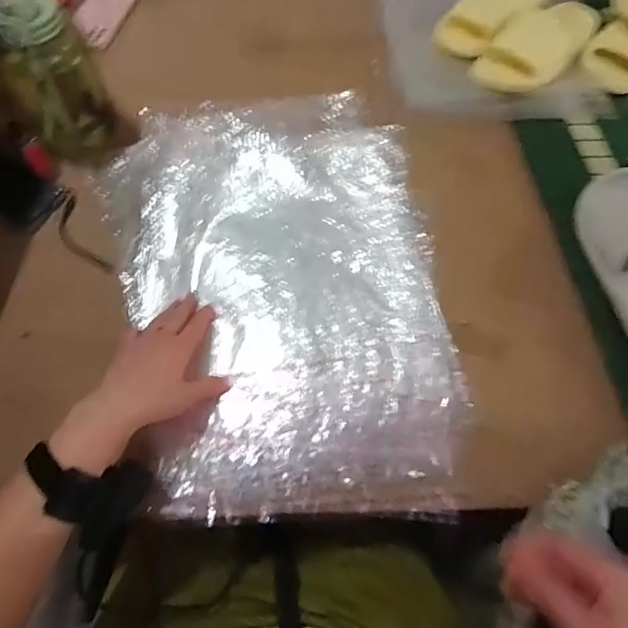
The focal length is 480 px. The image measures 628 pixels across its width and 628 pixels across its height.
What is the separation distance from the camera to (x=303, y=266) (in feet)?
1.897

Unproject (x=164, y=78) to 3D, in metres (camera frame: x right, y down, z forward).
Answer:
(-0.220, -0.346, 0.644)

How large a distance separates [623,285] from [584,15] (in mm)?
530

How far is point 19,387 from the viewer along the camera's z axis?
57.2 centimetres

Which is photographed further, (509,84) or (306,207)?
(509,84)

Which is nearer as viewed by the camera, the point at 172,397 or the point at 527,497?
the point at 172,397

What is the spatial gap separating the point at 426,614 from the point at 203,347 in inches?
14.59

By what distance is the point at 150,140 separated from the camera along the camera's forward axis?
612 mm

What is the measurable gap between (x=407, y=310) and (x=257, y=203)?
23.6cm

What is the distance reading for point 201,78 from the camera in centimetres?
67.4

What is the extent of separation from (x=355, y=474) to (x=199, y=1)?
0.665 metres

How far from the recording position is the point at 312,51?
72.6cm

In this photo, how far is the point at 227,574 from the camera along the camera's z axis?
574mm

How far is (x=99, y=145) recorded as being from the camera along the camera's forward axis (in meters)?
0.647

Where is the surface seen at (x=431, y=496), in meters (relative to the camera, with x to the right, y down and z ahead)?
(0.114, 0.173, 0.516)

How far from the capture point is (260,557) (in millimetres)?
583

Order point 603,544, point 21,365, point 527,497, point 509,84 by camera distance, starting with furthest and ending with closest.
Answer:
1. point 509,84
2. point 21,365
3. point 527,497
4. point 603,544

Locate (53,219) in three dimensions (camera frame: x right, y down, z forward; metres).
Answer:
(-0.348, -0.128, 0.604)

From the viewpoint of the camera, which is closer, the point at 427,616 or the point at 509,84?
the point at 427,616

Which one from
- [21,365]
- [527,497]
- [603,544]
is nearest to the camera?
[603,544]

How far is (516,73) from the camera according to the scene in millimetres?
725

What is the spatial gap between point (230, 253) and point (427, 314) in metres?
0.245

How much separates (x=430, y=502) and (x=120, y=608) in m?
0.350
